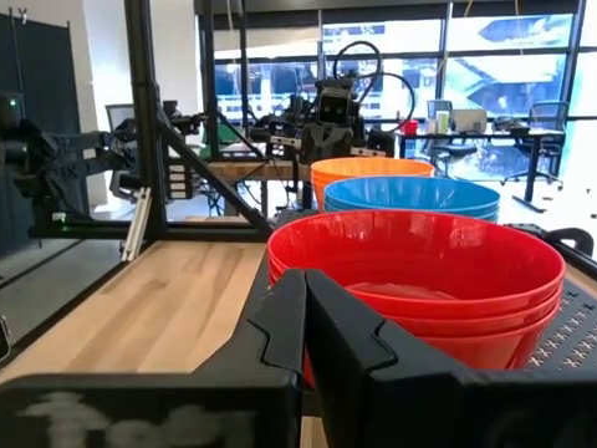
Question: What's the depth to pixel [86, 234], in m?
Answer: 0.81 m

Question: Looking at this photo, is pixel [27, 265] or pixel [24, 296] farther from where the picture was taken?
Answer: pixel [27, 265]

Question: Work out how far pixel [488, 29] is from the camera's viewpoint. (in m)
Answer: 4.71 m

